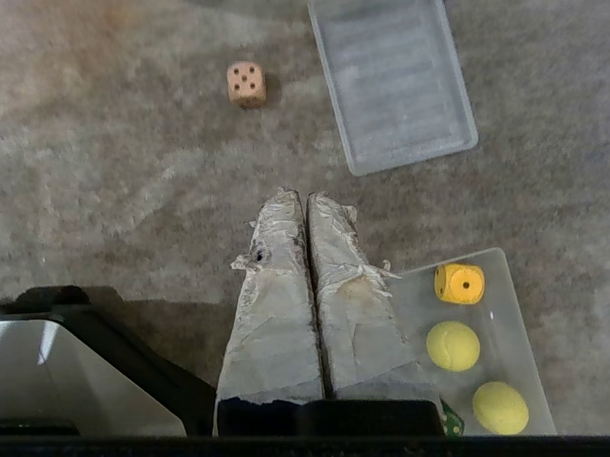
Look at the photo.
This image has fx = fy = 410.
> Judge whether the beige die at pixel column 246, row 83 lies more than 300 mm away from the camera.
Yes
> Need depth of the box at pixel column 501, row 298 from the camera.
Close to 558 mm.
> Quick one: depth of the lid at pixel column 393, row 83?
Its depth is about 607 mm.
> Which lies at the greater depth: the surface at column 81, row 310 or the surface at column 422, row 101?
The surface at column 422, row 101.
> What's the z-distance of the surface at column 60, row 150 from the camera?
About 596 mm from the camera.
